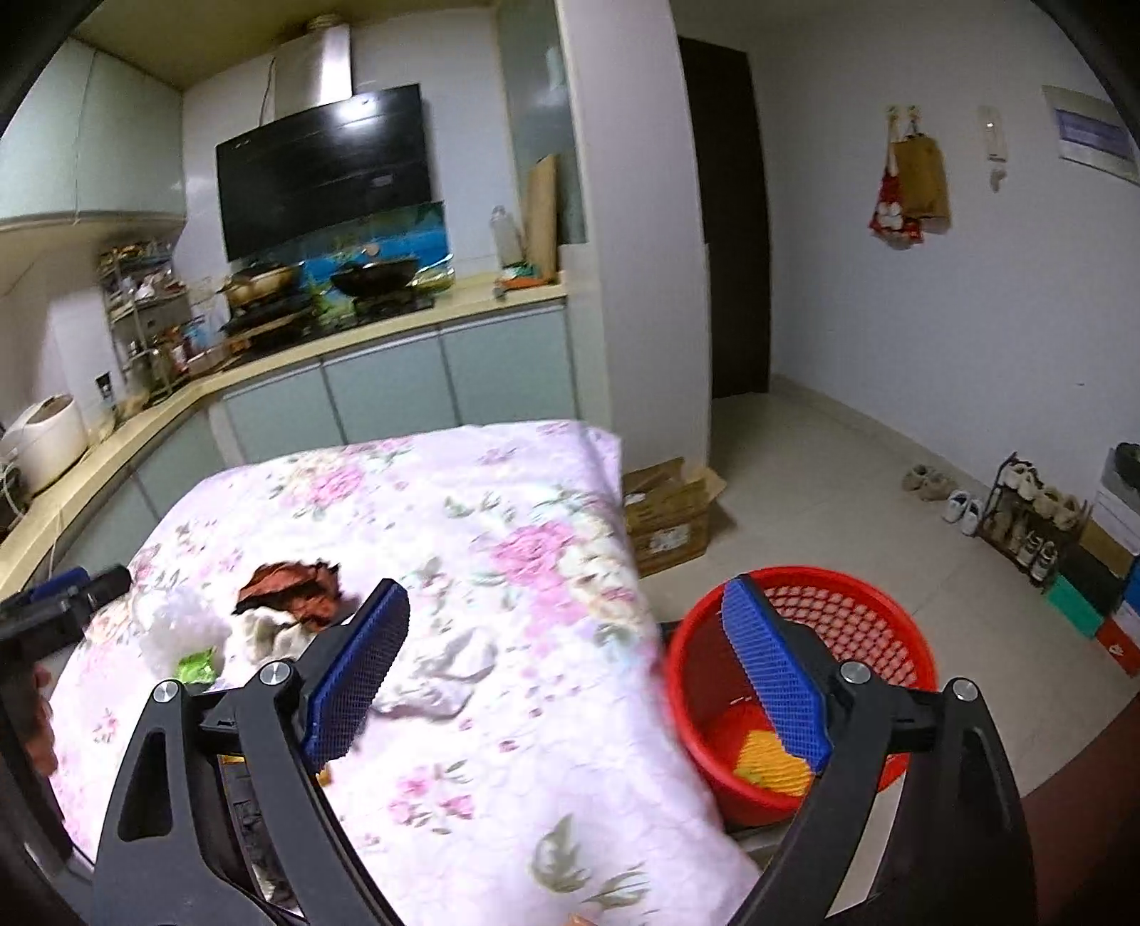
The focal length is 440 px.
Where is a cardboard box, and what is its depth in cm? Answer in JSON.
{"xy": [667, 503], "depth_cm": 116.2}
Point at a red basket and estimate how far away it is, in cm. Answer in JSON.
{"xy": [714, 705], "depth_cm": 37.5}
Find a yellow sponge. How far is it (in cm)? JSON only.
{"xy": [762, 763], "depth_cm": 31.2}
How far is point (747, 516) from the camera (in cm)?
142.0
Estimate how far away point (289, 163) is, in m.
1.081
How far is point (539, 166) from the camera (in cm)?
111.7
